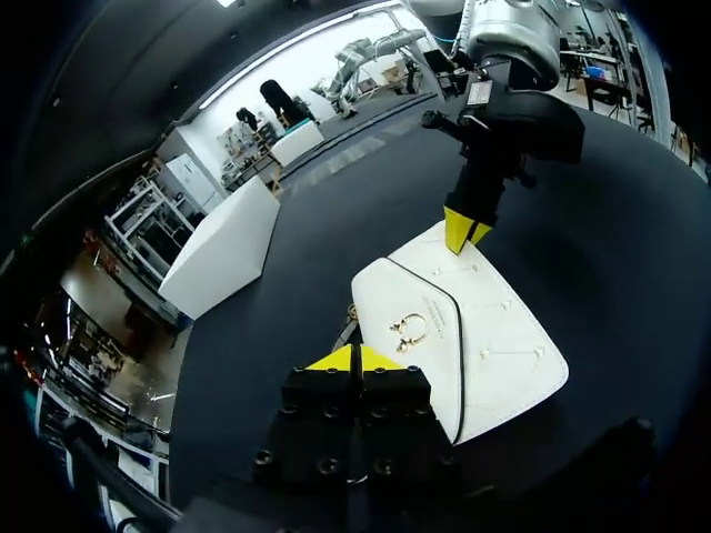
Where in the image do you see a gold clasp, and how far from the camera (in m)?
(410,329), 0.186 m

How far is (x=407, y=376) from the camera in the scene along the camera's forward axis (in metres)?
0.085

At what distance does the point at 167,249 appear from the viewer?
279.1cm

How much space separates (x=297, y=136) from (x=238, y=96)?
452.2 cm

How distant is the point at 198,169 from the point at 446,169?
18.293ft

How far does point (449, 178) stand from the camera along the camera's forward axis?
0.399 metres

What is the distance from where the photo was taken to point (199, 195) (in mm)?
3911

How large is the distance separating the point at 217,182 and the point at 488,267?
572.9 centimetres

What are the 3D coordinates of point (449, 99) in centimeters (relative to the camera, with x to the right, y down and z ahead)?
(42.5, -74.6, 80.4)

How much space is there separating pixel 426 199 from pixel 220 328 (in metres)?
0.506

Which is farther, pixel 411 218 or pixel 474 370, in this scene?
pixel 411 218

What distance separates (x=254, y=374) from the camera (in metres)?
0.312

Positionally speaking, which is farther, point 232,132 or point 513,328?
point 232,132

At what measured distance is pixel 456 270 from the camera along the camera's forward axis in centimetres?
20.2

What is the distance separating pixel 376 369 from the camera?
9.3 cm

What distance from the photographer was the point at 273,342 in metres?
0.340

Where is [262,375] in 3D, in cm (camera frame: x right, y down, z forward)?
(-13.7, 16.6, 30.4)

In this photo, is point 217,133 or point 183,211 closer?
point 183,211
